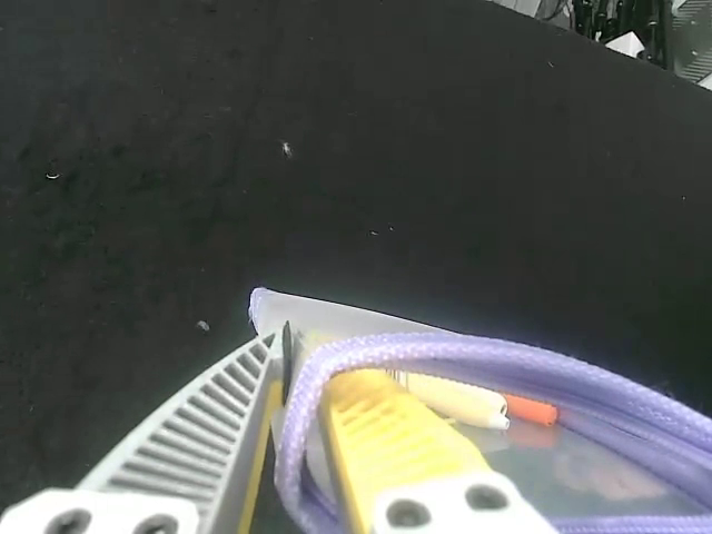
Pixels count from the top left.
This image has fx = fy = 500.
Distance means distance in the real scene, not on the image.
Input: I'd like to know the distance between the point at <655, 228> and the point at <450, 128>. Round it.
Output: roughly 6 inches
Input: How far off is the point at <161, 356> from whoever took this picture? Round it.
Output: roughly 10 inches
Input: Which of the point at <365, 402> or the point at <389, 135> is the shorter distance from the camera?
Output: the point at <365, 402>
